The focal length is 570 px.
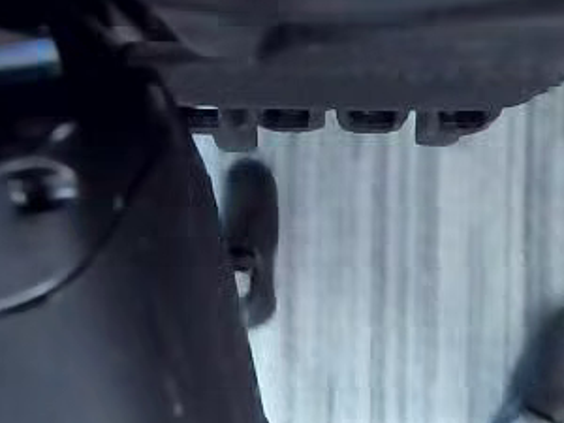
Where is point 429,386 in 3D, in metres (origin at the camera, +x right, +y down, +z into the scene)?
(0.160, 0.190, 0.599)

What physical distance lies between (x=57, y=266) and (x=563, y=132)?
0.607 meters

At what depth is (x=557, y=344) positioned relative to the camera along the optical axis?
56.0cm

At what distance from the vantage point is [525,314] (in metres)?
0.576

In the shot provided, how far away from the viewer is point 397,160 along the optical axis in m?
0.610

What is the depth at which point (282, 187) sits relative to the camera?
25.30 inches

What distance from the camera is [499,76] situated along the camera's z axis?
7.1 cm

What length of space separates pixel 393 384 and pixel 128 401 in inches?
23.42

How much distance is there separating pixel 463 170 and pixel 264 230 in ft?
0.745

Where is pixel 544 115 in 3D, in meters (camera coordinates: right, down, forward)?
(0.265, -0.096, 0.575)

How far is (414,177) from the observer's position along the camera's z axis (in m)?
0.605

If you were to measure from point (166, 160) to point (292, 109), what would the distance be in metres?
0.044

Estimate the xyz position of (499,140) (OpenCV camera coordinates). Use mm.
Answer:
(224, -72, 585)

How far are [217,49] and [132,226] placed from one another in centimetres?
2.4

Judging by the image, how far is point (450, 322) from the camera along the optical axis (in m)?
0.594

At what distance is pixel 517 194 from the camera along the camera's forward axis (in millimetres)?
579

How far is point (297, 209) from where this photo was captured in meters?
0.638

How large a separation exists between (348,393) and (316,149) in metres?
0.275
